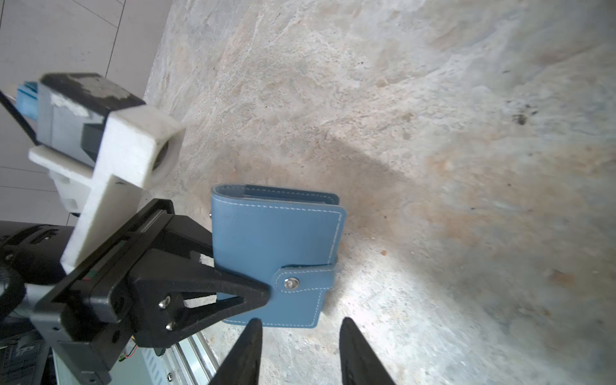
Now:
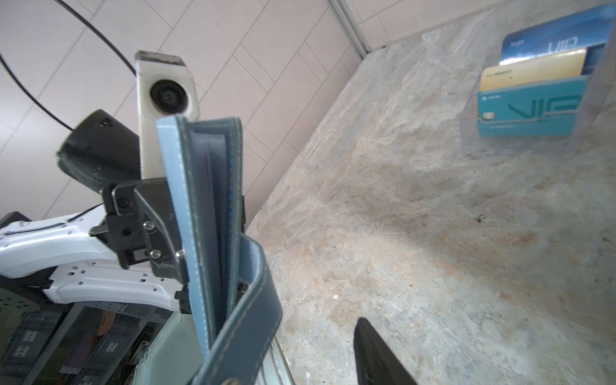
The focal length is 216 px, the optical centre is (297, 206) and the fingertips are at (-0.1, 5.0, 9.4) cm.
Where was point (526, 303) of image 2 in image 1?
[604, 291]
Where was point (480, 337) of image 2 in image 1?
[504, 345]
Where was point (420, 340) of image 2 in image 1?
[399, 342]
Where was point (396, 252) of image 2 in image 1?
[356, 193]
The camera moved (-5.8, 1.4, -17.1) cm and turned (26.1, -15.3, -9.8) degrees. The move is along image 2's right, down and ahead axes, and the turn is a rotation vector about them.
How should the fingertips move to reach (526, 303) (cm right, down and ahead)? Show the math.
Same point in image 1: (604, 291)
Lens distortion: small
Without the rotation = (604, 291) rotated by (-26.1, 15.3, 9.8) degrees = (1406, 917)
Disparity in x = 1406 - 526 = 880 px
Pixels from centre = 1406 - 297 = 1109 px
Depth = (focal length * move right - pixels from centre * move ahead) / disparity = (216 * (-5.8) - 1109 * (-17.1)) / 880 = (-1252.8 - (-18963.9)) / 880 = 17711.1 / 880 = 20.1 cm
Right of the camera ~ 21.4 cm
Down from the camera ~ 8.3 cm
From the fingertips = (right, down, depth) - fingertips = (21.4, 8.3, 20.1) - (-0.1, 5.0, 9.4) = (21.5, 3.3, 10.7) cm
Is that point where the fingertips would close? no
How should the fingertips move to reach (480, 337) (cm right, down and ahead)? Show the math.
Same point in image 1: (504, 345)
Lens distortion: small
Without the rotation = (504, 345) rotated by (-26.1, 15.3, 9.8) degrees = (960, 962)
Disparity in y = 962 - 337 = 625 px
Pixels from centre = 962 - 206 = 756 px
Depth = (focal length * move down - pixels from centre * move ahead) / disparity = (216 * 1.4 - 756 * (-17.1)) / 625 = (302.4 - (-12927.6)) / 625 = 13230 / 625 = 21.2 cm
Right of the camera ~ 18.1 cm
Down from the camera ~ 11.9 cm
From the fingertips = (right, down, depth) - fingertips = (18.1, 11.9, 21.2) - (-0.1, 5.0, 9.4) = (18.2, 6.9, 11.8) cm
Is that point where the fingertips would close? no
